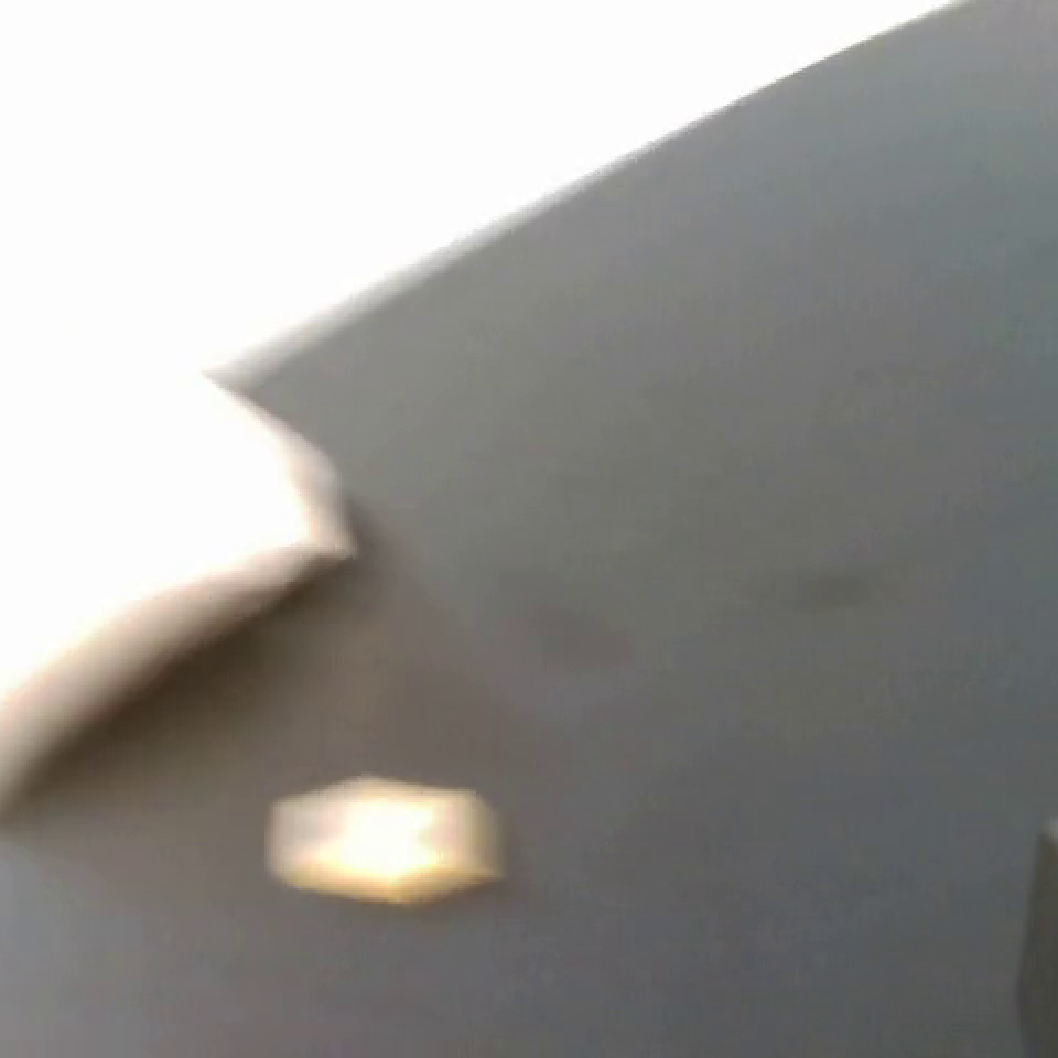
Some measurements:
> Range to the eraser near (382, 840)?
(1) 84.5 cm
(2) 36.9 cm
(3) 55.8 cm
(2) 36.9 cm
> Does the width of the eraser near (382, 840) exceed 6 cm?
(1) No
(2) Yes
(1) No
